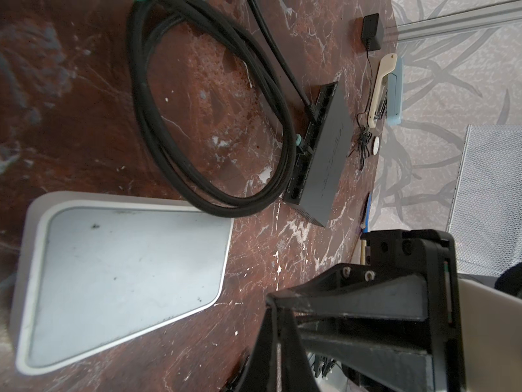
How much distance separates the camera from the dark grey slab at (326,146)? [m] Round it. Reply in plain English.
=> Measured from the camera, the dark grey slab at (326,146) is 0.28 meters away.
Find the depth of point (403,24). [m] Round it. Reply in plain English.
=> Point (403,24) is at a depth of 0.61 meters.
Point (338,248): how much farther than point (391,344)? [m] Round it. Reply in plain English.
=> The depth gap between point (391,344) and the farther point (338,248) is 0.37 meters.
